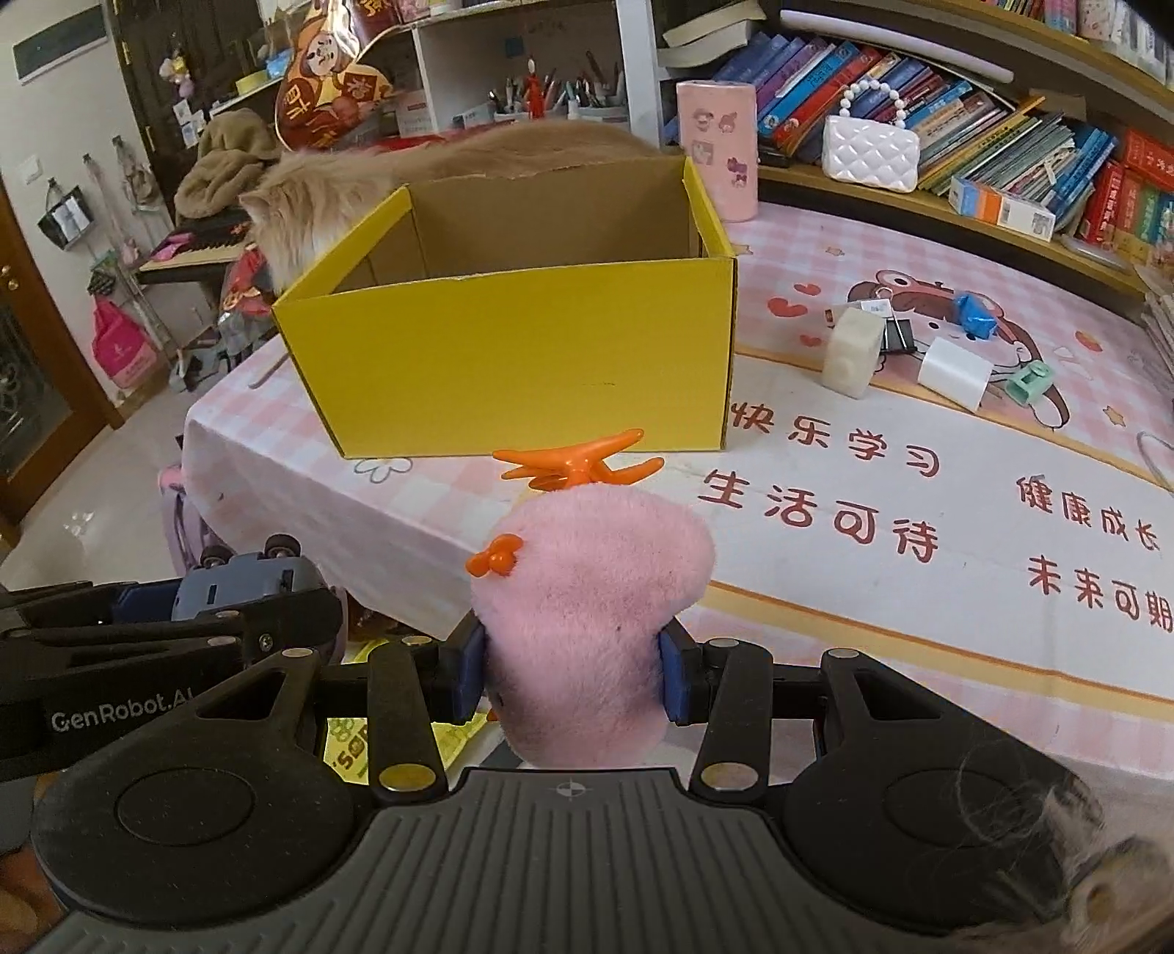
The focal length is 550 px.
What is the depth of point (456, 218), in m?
0.412
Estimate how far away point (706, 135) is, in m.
0.480
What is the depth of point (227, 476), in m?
0.455
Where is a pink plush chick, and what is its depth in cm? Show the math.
Location: (580, 577)
Endpoints: (482, 622), (704, 586)
Size in pixels = √((704 − 482)² + (622 − 586)²) = 225 px
Physical size ≈ 5.0 cm
Distance from the camera = focal length × physical size ÷ size in pixels = 550 × 5.0 ÷ 225 = 12.2 cm
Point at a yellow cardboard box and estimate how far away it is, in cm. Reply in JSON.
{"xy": [548, 310], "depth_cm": 24.5}
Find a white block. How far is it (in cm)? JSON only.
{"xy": [955, 372], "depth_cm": 29.8}
